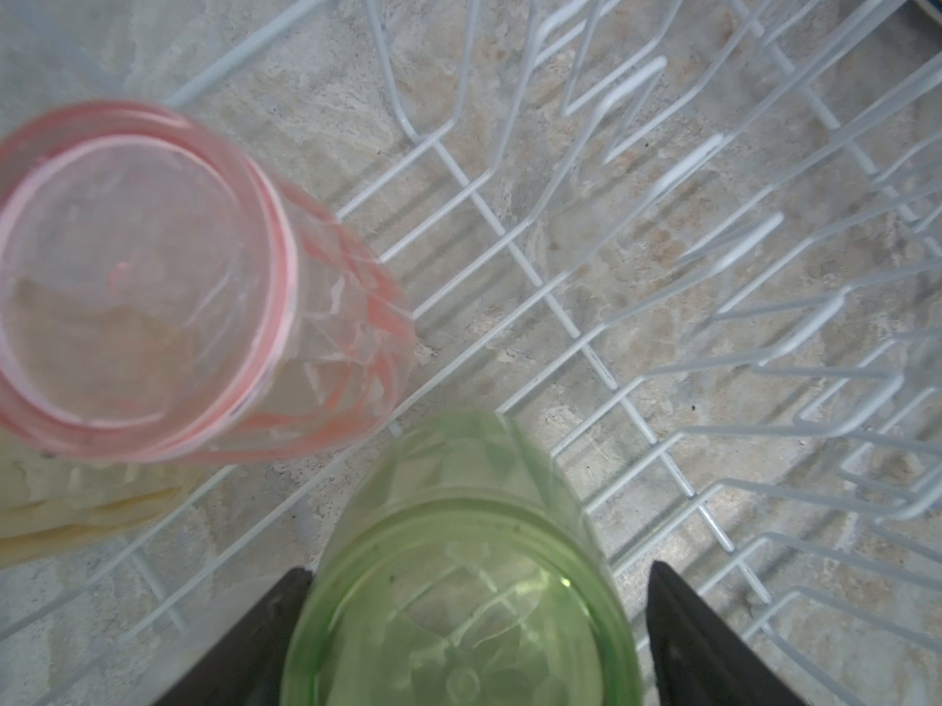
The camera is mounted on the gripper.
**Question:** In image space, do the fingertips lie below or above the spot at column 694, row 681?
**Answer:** The fingertips appear above the spot at column 694, row 681 in the photo.

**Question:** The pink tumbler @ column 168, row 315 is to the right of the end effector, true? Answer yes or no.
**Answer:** No

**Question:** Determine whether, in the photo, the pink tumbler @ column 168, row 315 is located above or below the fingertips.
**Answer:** In the photo, the pink tumbler @ column 168, row 315 is above the fingertips.

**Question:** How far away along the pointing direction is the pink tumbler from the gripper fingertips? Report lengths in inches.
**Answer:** Roughly 0.4 inches ahead of the tips.

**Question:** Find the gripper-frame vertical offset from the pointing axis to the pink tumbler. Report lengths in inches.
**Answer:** That's 2.4 inches up, gripper frame.

